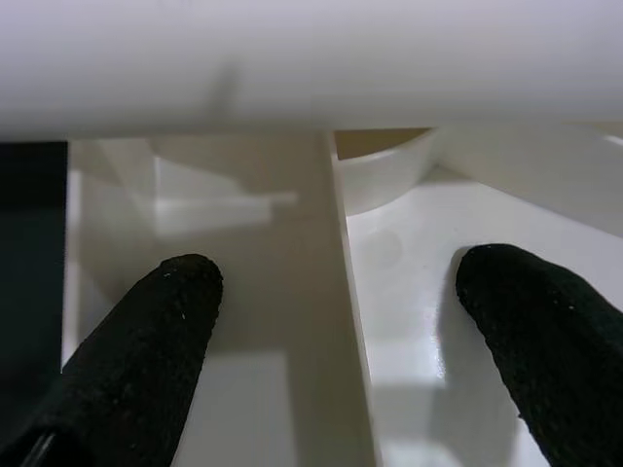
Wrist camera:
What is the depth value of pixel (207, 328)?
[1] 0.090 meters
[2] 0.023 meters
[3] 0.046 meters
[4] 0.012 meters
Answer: [1]
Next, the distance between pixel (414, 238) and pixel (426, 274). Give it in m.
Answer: 0.011 meters
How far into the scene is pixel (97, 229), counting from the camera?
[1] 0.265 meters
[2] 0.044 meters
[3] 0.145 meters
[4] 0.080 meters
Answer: [4]
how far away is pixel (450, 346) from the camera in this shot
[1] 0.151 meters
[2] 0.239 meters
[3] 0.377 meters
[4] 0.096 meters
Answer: [4]
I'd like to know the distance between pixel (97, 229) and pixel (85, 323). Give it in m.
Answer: 0.019 meters
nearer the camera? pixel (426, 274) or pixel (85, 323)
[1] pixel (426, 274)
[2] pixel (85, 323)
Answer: [2]
